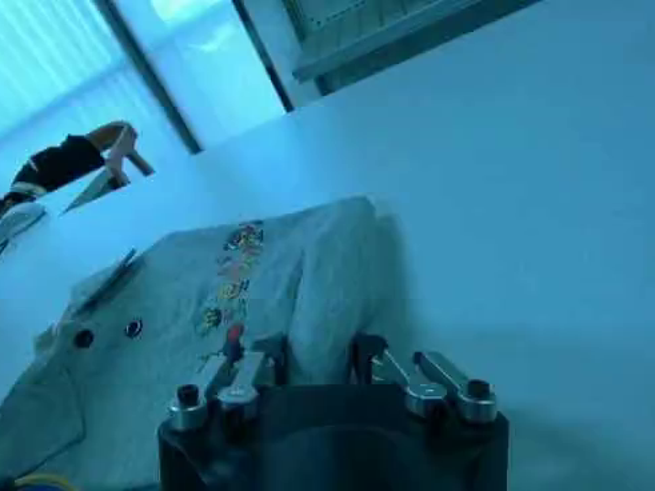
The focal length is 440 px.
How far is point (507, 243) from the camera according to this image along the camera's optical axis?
0.237 meters

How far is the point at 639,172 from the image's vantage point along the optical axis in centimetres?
23.8

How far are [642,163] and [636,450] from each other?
0.162 metres

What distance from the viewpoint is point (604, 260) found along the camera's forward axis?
20.5 cm

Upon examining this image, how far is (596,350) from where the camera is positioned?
0.175 m

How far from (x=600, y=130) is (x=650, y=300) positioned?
0.456ft

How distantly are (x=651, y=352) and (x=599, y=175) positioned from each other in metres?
0.118

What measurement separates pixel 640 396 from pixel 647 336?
0.027 m

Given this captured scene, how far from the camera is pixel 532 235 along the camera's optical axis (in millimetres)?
234

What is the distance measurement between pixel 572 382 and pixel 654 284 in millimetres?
58

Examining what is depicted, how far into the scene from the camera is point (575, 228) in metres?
0.226

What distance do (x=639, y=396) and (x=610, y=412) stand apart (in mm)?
12

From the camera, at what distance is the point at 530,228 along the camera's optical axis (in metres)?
0.239

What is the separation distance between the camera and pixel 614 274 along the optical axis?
0.198 metres

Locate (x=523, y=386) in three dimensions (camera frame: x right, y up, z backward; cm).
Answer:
(7.7, -5.5, -17.5)

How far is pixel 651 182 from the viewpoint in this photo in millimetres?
230

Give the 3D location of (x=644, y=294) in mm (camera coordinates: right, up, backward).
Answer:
(130, -20, -185)

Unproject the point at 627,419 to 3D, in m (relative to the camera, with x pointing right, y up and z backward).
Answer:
(0.102, -0.059, -0.152)
